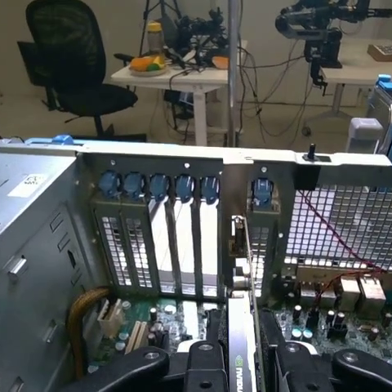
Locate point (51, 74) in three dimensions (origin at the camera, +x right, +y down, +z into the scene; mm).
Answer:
(-1032, -872, 2367)

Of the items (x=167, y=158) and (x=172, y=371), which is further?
(x=167, y=158)

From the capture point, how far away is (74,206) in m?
0.24

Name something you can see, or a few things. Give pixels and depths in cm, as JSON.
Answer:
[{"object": "gpu", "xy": [240, 347], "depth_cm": 11.2}, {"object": "blue latches", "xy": [261, 191], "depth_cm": 24.0}]

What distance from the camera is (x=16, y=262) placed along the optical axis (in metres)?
0.18

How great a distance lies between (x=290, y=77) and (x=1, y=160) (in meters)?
2.87

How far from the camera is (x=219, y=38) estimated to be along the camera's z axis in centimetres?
219.1

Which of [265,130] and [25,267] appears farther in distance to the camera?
[265,130]

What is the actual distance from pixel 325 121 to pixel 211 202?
3.00 m

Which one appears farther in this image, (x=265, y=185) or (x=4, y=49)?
(x=4, y=49)

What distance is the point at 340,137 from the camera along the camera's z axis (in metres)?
2.64

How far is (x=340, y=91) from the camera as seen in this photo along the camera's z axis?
2729mm

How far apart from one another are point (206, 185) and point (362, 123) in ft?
0.69

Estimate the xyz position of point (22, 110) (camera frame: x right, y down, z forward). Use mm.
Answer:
(-1790, -883, 3420)

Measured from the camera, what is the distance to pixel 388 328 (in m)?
0.27

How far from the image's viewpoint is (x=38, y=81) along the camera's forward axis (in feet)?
11.48

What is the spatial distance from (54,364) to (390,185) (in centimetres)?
27.3

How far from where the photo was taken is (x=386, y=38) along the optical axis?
2286 mm
